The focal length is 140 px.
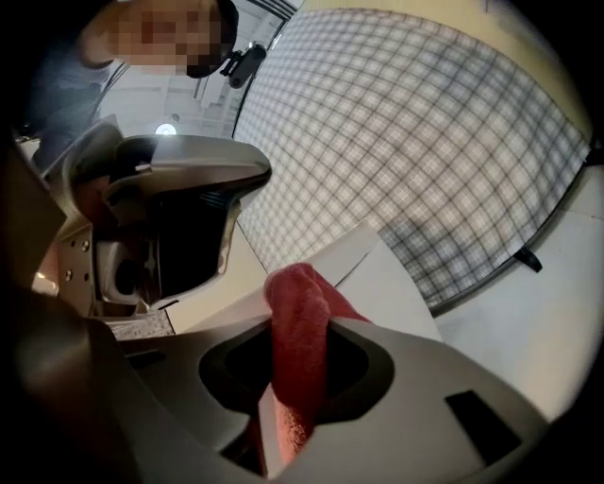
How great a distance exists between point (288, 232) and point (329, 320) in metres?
0.788

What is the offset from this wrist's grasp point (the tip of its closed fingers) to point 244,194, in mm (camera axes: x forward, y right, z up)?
(-10, -34, 87)

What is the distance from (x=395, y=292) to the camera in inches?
10.13

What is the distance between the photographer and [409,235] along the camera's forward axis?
429mm

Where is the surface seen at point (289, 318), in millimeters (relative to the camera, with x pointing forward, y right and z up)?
(86, -8, -51)

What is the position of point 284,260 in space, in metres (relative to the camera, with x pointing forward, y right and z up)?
(0.991, -0.120, -0.140)

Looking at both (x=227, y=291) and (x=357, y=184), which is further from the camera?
(x=227, y=291)

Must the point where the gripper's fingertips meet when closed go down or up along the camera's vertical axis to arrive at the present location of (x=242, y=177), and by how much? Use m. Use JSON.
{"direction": "up", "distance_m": 0.094}

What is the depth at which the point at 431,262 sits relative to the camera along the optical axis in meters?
0.389

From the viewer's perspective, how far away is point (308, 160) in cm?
62.3

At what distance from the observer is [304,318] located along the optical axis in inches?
3.35

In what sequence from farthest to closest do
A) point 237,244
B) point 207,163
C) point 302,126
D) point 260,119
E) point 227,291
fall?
point 237,244
point 227,291
point 260,119
point 302,126
point 207,163

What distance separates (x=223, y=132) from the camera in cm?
350.2

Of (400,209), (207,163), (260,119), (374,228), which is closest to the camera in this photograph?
(207,163)

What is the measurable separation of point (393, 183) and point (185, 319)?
1.410 meters

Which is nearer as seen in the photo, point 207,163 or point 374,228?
point 207,163

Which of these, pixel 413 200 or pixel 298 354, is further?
pixel 413 200

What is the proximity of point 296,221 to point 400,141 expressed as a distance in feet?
1.972

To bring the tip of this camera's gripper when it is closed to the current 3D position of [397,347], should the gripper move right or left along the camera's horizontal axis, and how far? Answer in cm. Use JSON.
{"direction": "right", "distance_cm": 4.9}

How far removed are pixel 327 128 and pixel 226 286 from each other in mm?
1225

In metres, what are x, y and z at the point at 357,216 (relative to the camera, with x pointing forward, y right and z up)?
(0.545, 0.224, 0.099)

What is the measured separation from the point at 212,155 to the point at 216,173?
0.011 metres

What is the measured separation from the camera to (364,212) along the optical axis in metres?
0.520

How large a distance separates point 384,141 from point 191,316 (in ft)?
4.773

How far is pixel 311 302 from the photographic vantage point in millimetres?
93

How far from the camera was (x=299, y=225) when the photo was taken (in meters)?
0.782

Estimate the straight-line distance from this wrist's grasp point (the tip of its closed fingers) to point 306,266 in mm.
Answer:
35
